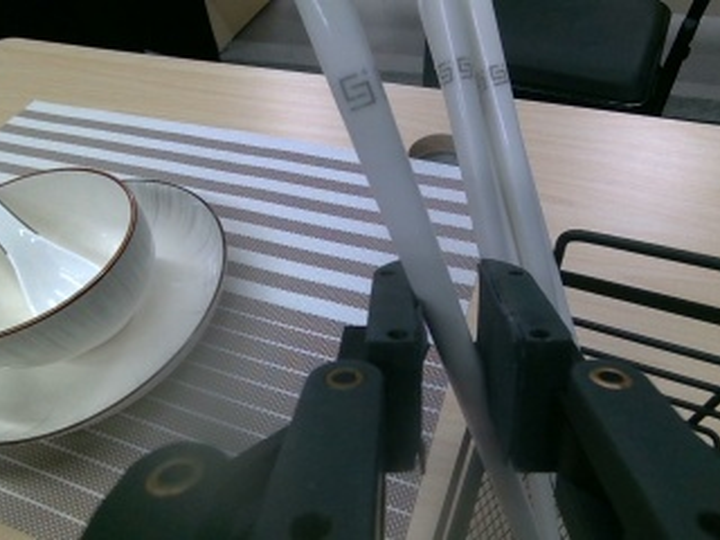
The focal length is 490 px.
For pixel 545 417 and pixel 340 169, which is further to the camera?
pixel 340 169

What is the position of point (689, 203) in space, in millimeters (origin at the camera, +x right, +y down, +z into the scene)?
(223, -45, 310)

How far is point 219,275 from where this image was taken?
287 mm

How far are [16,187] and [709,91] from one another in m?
1.695

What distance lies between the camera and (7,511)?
25.6cm

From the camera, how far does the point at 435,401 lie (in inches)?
10.02

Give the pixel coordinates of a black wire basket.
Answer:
[705,262]

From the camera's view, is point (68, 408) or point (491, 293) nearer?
point (491, 293)

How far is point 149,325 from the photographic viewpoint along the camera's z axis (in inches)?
12.30

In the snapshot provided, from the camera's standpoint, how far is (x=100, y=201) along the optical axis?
297 millimetres

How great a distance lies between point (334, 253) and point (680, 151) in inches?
10.48

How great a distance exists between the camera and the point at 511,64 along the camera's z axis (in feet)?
2.746

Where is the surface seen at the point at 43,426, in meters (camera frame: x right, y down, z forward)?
(-0.158, 0.078, 0.259)

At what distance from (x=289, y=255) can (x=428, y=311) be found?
0.818 feet

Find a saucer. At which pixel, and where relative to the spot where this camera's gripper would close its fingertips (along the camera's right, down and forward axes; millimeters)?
(169,304), offset (-138, 16, 209)

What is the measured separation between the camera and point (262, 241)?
34.3 centimetres

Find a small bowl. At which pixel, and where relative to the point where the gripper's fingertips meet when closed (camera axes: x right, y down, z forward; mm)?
(97, 226), offset (-175, -32, 195)

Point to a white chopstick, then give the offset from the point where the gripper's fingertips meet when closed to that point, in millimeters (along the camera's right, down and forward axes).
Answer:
[379, 145], offset (-16, -26, -32)

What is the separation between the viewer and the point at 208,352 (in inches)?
11.60

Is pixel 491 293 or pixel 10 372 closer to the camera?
pixel 491 293

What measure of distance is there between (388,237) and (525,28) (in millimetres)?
777
